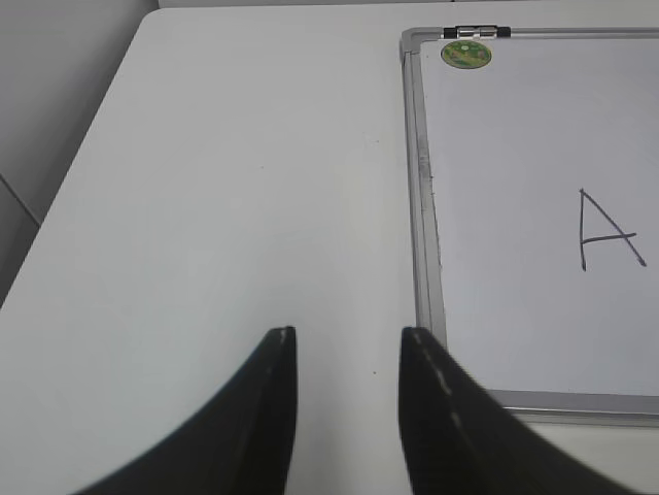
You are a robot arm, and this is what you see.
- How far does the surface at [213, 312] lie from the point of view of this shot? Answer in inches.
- 15.1 inches or so.
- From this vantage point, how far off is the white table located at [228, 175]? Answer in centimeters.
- Somewhere near 47.4 centimeters.
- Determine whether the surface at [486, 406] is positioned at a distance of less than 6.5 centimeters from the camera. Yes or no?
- No.
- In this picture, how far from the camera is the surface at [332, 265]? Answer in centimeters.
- Its depth is about 40.6 centimeters.
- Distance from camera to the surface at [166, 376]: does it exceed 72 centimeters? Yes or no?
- No.
